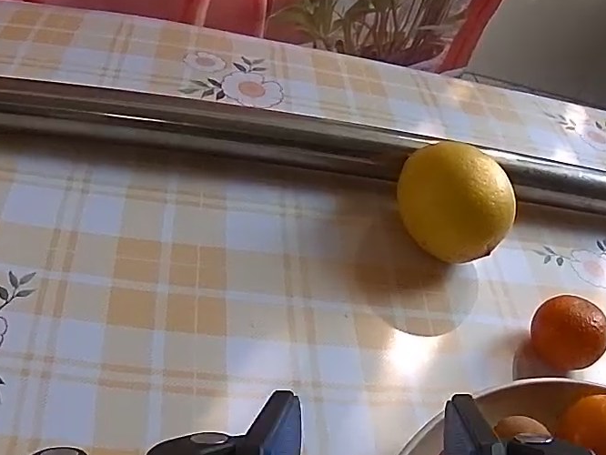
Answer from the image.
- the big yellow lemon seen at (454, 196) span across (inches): 2.3
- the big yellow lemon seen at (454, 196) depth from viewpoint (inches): 12.3
